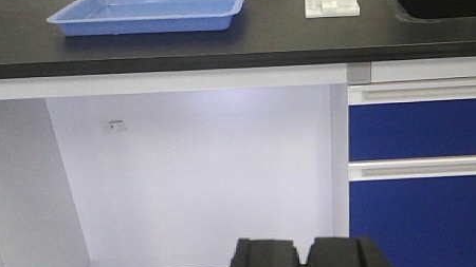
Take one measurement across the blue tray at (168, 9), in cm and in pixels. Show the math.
Physical size ≈ 33.0 cm
Opposite edges: (54, 14), (241, 6)
Apparent size = √((241 − 54)² + (14 − 6)²) = 187 px
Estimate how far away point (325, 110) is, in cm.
125.3
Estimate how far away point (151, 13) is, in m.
1.060
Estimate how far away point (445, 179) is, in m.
0.921
